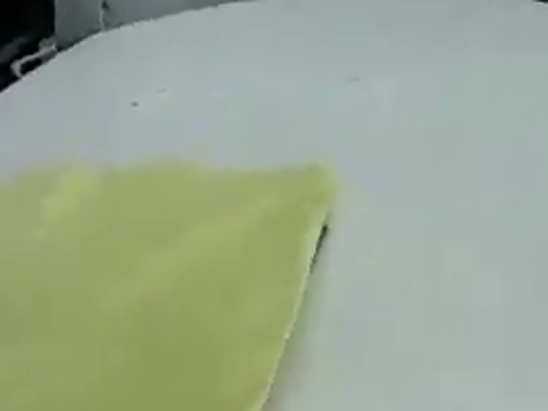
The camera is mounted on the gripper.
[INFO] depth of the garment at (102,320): 19.2 cm.
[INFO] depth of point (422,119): 31.9 cm.
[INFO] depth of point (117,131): 39.8 cm.
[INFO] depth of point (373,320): 17.8 cm.
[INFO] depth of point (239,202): 25.1 cm.
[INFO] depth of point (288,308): 17.8 cm.
